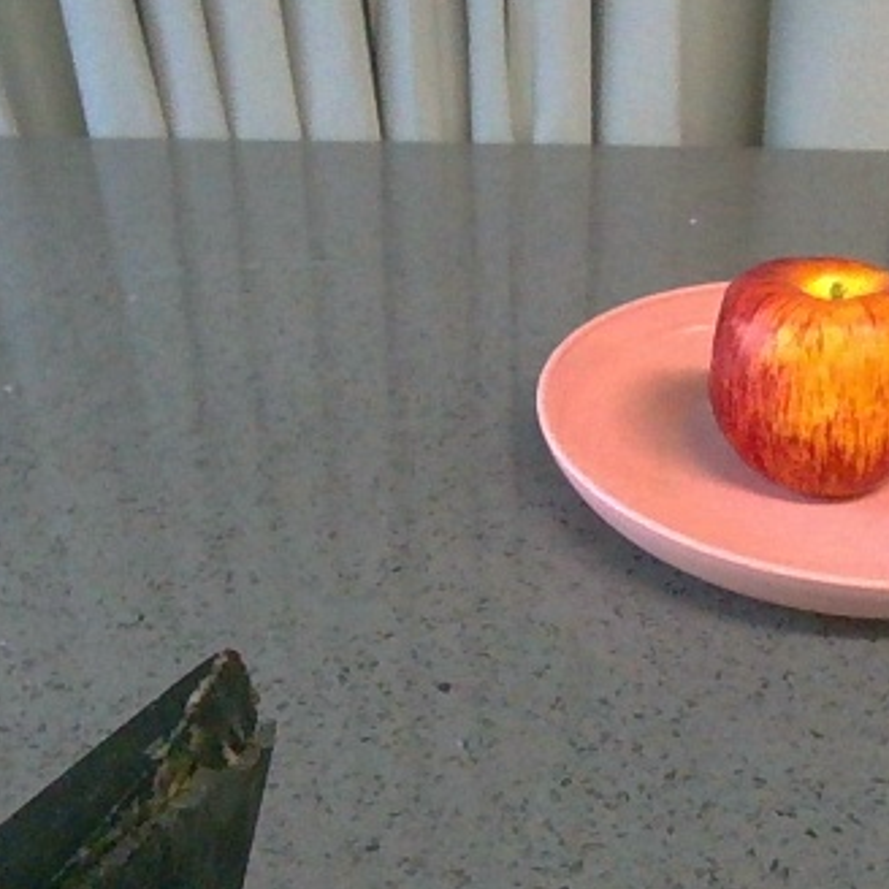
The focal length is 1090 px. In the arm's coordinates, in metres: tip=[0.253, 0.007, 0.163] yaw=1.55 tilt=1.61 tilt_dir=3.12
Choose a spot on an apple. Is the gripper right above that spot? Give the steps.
Apple: pixel (825, 378)
Going straight down, the gripper lands: below the image
Gap right in the image ≈ 0.058 m
Gap up in the image ≈ 0.192 m
Image right, in the arm's axes = (cos(yaw), sin(yaw)) = (cos(1.55), sin(1.55)) = (0.021, 1.000)
Image up, in the arm's axes = (-sin(yaw), cos(yaw)) = (-1.000, 0.021)
Move = gap right × image right + gap up × image up = 0.058 × (0.021, 1.000) + 0.192 × (-1.000, 0.021) = (-0.191, 0.062) m
Target = tip + move = (0.253, 0.007) + (-0.191, 0.062) = (0.062, 0.069) m
Length of the move = √((-0.191)² + 0.062²) = 0.201 m
Lined up (within 0.02 m)? 0.201 ≥ 0.02, so no
